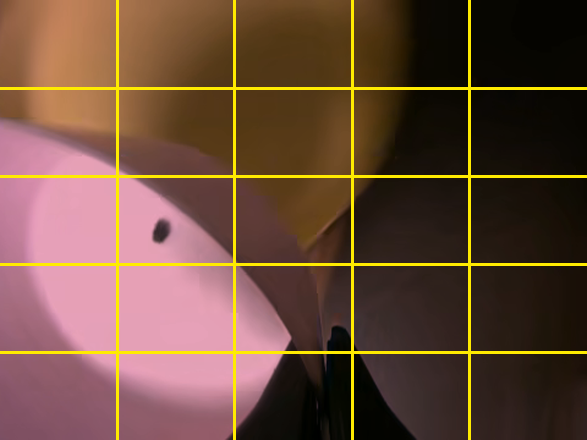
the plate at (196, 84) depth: 21.8 cm
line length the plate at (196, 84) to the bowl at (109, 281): 12.7 cm
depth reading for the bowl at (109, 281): 13.2 cm
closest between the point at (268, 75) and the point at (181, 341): The point at (181, 341)
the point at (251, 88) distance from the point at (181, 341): 13.9 cm
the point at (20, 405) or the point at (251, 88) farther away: The point at (251, 88)
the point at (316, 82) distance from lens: 21.1 cm
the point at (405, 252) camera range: 20.8 cm
